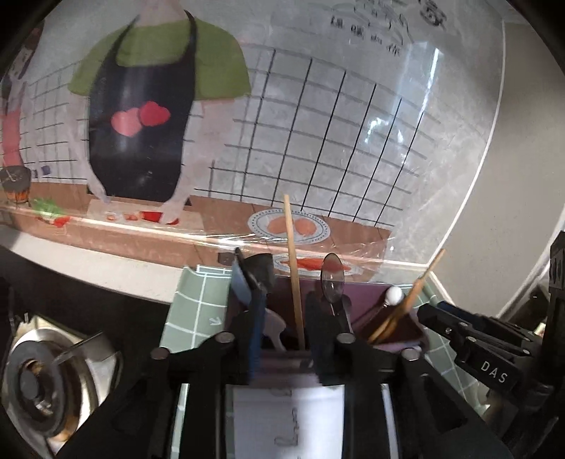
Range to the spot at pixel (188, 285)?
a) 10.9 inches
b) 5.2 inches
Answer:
a
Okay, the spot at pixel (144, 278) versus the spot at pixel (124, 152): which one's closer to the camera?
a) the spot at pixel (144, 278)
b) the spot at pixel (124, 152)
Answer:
b
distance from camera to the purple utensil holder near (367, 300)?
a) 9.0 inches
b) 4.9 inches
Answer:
a
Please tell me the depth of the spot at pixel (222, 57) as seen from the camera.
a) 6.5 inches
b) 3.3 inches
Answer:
a
